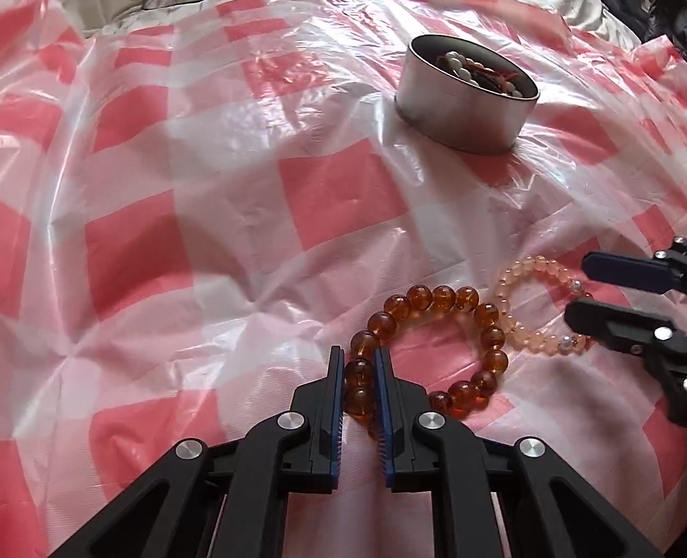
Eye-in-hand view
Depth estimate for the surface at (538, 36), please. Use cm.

The depth is 34.2 centimeters.

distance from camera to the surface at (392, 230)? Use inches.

It's about 6.3 inches away.

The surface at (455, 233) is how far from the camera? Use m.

It's about 0.161 meters away.

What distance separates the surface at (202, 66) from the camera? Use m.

About 0.205 meters.

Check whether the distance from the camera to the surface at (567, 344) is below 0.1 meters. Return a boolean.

false

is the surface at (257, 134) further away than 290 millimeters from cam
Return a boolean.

false

